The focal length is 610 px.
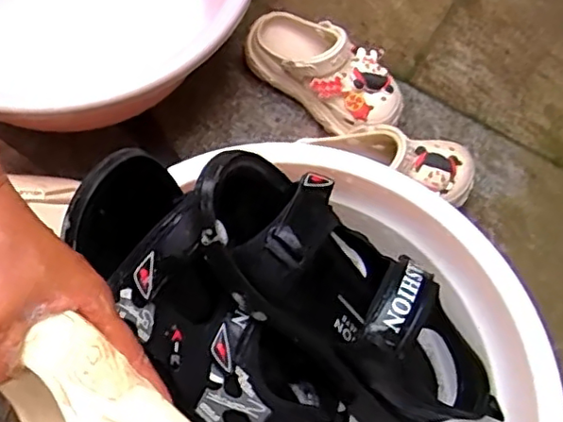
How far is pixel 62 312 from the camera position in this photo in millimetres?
321

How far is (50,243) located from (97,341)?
60mm

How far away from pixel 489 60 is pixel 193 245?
1.456 ft

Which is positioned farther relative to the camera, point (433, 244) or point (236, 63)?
point (236, 63)

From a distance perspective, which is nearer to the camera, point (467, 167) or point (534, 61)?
point (467, 167)

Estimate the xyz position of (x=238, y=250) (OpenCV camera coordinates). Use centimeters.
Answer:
(-2.9, 2.6, 40.7)

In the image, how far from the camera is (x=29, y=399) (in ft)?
1.203

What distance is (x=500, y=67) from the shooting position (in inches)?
27.20

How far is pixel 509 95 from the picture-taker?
67.4 centimetres

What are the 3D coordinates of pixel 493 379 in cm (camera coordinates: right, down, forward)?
(15.0, 12.0, 46.5)

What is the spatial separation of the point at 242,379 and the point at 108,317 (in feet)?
0.466

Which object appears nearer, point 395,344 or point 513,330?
point 395,344

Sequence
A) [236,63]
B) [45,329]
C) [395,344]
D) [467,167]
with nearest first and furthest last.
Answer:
1. [45,329]
2. [395,344]
3. [467,167]
4. [236,63]

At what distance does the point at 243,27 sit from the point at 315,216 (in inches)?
13.85

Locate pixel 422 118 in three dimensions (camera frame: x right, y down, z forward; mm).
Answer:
(145, -97, 649)

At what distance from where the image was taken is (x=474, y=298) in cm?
47.2

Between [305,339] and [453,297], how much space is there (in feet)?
0.387

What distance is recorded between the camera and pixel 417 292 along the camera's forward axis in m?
0.421

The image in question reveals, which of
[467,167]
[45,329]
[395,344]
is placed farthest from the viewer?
[467,167]

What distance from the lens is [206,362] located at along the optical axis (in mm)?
442

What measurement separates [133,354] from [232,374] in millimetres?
118

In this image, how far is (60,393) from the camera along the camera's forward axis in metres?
0.314

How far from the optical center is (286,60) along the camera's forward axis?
1.971 feet
